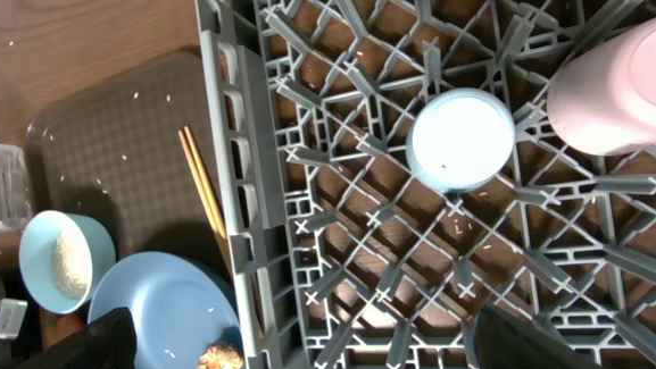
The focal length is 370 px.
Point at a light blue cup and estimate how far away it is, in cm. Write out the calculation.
Position in the image: (44, 227)
Edge pixels: (34, 299), (89, 216)
Span in pixels = √((89 − 34)² + (299 − 216)²) = 100 px
Actual span ≈ 12.3 cm
Depth = focal length × actual span ÷ span in pixels = 370 × 12.3 ÷ 100 = 45.5 cm
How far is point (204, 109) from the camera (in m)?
0.40
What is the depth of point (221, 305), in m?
0.40
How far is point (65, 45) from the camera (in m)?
0.46
